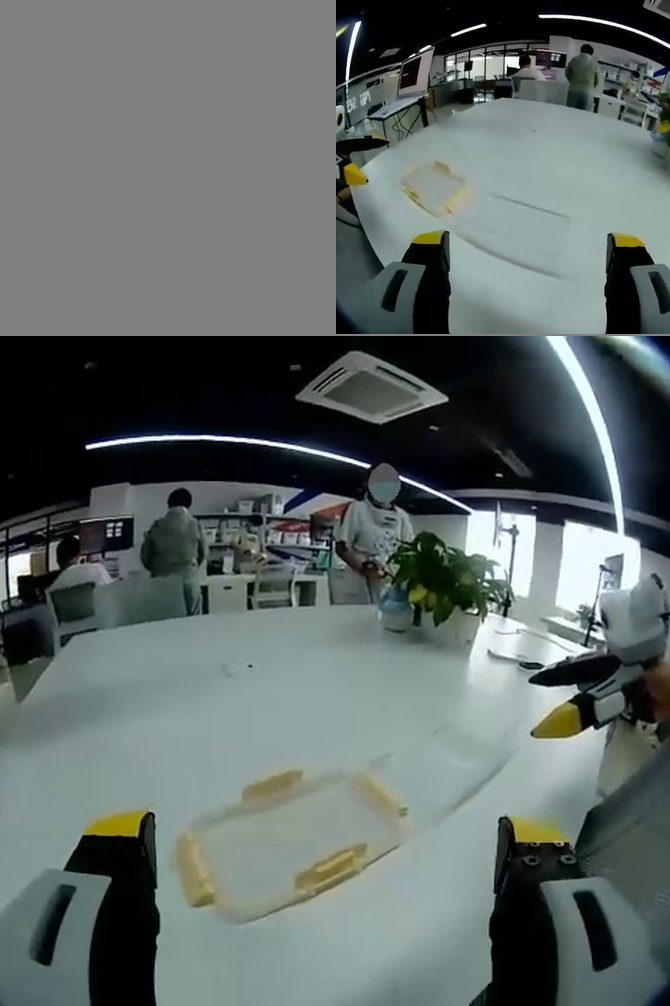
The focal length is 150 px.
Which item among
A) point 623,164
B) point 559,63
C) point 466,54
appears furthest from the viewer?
point 466,54

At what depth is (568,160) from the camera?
381mm

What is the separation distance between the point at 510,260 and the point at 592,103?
2.702m

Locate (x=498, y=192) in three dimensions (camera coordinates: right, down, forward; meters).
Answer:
(-0.010, 0.049, 0.297)

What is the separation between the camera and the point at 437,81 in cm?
474.5

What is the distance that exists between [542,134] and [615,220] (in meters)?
0.387

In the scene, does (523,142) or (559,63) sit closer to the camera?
(523,142)

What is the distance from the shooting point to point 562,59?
255.2 centimetres

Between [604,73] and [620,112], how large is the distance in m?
2.917

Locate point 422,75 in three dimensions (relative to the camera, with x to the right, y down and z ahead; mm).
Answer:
(-409, -438, 573)

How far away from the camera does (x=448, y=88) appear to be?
14.829 ft

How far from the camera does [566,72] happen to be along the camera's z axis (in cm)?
206.6

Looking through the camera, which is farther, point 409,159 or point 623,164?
point 409,159

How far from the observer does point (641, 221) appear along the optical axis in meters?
0.194

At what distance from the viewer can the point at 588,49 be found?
1634 mm

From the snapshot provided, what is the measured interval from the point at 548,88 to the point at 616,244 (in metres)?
1.438

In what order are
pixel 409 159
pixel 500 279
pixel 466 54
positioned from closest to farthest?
pixel 500 279 → pixel 409 159 → pixel 466 54

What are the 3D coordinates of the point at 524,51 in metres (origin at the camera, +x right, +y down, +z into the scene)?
(0.575, -3.987, 4.095)

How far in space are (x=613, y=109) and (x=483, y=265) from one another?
306.6 cm

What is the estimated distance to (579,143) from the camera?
0.467 meters

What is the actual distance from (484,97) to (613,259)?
512.7cm

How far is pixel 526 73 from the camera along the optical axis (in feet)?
6.378
